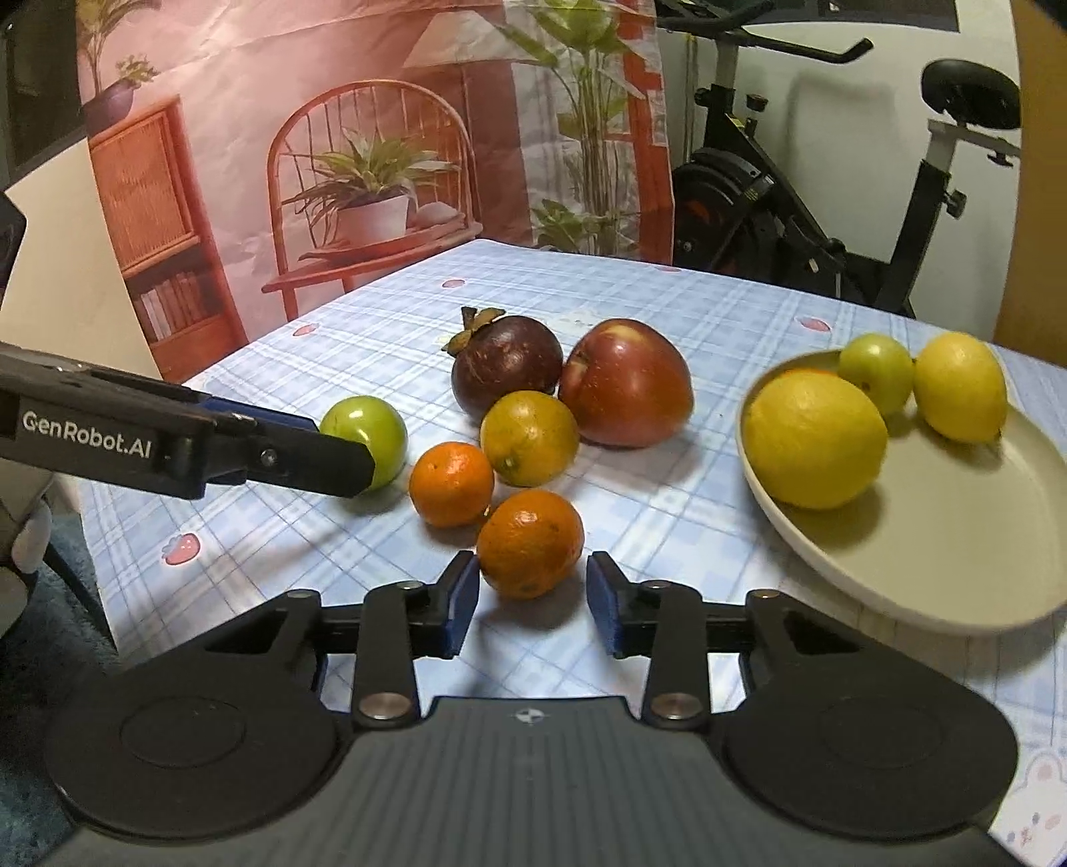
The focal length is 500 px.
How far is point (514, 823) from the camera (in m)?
0.039
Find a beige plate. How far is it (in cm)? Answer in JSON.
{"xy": [909, 543], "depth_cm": 15.9}
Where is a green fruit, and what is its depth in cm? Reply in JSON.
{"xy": [365, 419], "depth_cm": 22.1}
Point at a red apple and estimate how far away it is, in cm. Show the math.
Pixel: (624, 383)
Endpoints: (591, 330), (660, 442)
Size in pixels = √((660 - 591)² + (442 - 330)²) = 132 px
True size ≈ 6.0 cm
Depth = focal length · true size / size in pixels = 500 · 6.0 / 132 = 22.7 cm
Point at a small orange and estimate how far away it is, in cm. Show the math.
Pixel: (531, 543)
Endpoints: (489, 584), (570, 503)
Size in pixels = √((570 - 489)² + (584 - 503)²) = 115 px
True size ≈ 3.5 cm
Depth = focal length · true size / size in pixels = 500 · 3.5 / 115 = 15.2 cm
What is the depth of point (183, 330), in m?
0.774
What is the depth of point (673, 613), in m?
0.086
